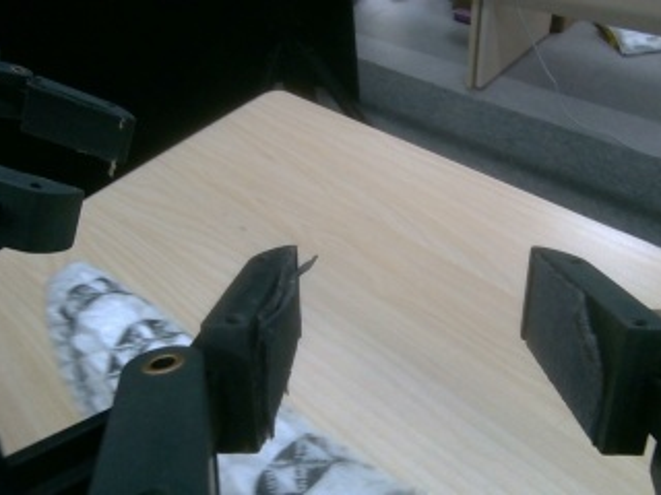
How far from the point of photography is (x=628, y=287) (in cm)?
34.3

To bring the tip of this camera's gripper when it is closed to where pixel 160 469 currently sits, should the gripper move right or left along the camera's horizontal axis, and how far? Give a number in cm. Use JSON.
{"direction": "left", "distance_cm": 3.7}

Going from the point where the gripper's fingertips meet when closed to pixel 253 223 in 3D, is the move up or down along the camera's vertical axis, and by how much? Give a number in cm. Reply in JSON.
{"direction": "up", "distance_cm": 3.0}

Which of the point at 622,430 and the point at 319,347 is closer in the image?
the point at 622,430

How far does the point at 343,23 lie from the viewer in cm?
133.9

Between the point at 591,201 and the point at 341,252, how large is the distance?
3.626 ft

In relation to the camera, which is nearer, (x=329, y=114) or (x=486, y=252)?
(x=486, y=252)

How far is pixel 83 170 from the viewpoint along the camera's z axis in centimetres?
119.8

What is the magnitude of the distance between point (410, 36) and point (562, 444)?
82.41 inches

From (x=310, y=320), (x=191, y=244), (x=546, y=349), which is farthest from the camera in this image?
(x=191, y=244)

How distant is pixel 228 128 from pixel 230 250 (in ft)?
0.70

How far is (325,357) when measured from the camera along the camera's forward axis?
13.75 inches

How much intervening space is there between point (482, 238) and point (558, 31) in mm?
1926

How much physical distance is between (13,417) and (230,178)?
28.8 cm

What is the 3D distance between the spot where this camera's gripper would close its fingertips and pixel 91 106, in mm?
167

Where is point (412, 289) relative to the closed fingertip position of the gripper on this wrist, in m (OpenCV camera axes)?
(0.051, 0.029, 0.266)

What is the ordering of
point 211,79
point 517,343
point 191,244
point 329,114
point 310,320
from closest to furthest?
point 517,343
point 310,320
point 191,244
point 329,114
point 211,79

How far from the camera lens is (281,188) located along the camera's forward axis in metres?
0.49

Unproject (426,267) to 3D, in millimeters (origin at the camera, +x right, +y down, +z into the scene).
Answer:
(85, 17, 391)

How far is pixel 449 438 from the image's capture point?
293mm

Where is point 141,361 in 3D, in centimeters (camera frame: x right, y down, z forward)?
(-2.7, 1.7, 6.7)

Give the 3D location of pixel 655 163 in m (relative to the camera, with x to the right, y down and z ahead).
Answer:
(0.987, -0.254, 1.271)

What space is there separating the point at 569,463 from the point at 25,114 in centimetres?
34.5

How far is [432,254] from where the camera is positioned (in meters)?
0.40

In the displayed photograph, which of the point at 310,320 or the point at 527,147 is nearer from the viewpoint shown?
the point at 310,320

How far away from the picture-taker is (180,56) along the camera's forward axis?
4.084 feet

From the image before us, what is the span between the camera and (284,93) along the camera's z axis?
0.62m
